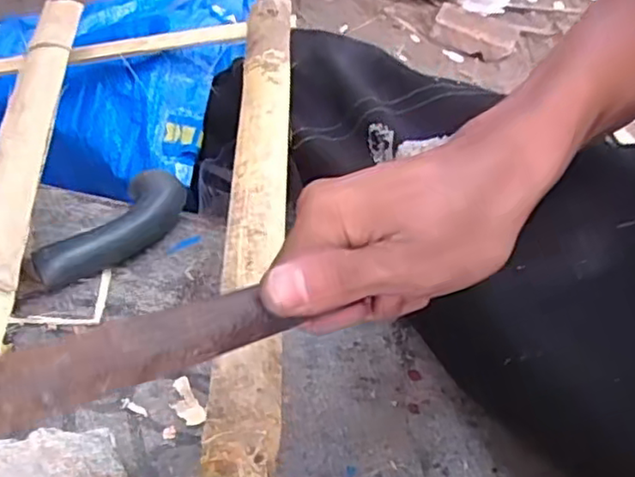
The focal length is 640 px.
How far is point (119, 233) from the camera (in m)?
0.462
